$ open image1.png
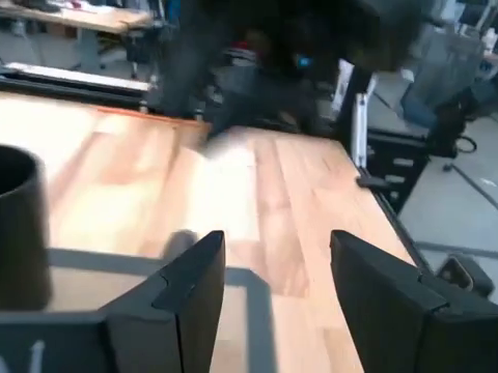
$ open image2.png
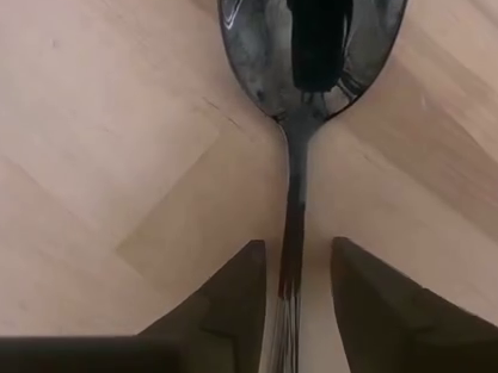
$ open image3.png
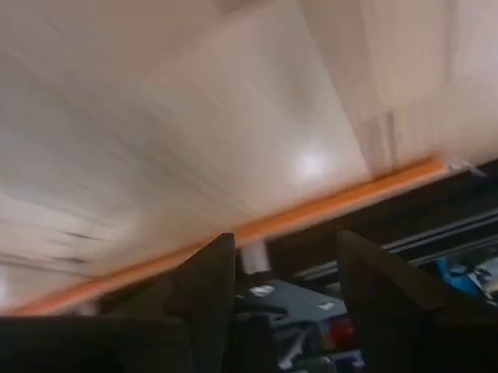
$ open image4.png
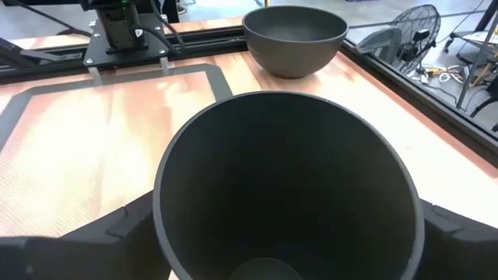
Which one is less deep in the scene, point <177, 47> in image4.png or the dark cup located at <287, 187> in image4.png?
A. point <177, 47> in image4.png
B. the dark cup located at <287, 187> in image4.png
B
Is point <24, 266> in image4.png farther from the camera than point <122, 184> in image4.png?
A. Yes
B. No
B
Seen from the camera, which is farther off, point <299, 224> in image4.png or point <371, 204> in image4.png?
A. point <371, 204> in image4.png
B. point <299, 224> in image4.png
B
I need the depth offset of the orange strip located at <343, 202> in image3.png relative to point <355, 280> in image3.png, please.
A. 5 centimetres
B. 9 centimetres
A
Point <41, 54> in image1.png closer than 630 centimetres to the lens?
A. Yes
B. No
A
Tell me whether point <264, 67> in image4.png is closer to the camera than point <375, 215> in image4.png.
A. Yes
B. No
B
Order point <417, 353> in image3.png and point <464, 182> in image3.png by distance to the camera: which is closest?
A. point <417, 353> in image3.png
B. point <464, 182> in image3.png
A
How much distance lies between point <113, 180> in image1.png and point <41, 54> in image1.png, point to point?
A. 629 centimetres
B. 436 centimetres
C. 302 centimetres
C
